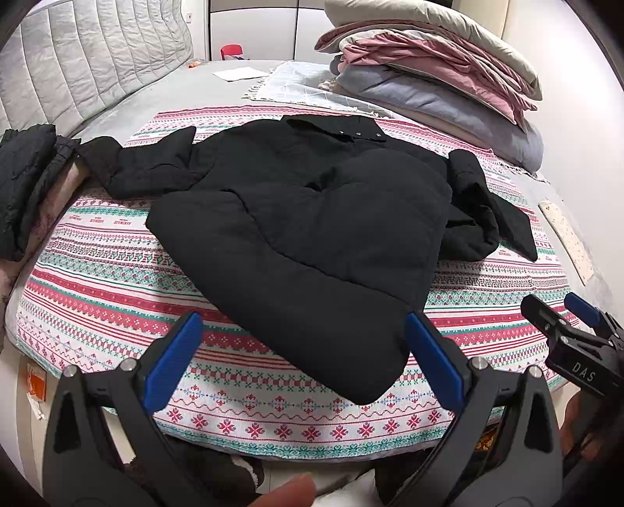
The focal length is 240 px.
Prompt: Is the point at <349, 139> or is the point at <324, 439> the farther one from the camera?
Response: point at <349, 139>

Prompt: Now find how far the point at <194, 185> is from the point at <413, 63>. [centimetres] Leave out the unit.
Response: 70.6

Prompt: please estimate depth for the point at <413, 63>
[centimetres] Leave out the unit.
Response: 49.5

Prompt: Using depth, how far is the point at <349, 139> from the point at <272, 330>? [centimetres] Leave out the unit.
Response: 44.5

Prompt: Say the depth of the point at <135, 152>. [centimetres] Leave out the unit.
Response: 39.0

